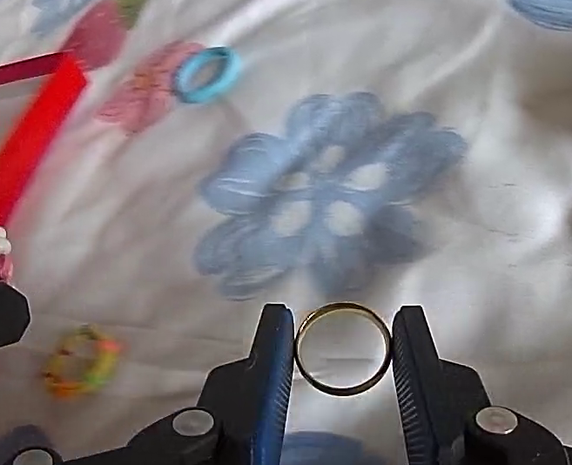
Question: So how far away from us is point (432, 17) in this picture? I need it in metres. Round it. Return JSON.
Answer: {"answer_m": 0.24}

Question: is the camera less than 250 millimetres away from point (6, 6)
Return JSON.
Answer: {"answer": false}

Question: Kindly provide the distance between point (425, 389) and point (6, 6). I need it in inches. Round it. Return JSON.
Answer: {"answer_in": 24}

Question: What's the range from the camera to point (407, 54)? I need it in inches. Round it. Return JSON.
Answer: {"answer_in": 9}

